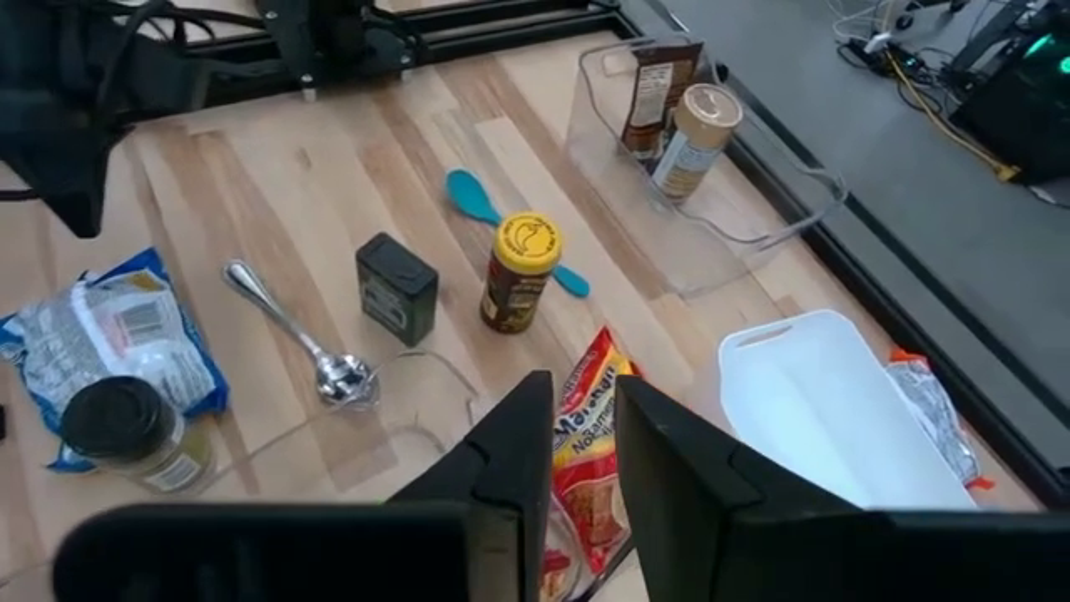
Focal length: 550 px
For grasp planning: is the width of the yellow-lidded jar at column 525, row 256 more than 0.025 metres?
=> Yes.
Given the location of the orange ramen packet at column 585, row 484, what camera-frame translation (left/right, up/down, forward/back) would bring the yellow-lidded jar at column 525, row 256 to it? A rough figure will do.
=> Right: 0.04 metres, down: 0.16 metres and back: 0.01 metres.
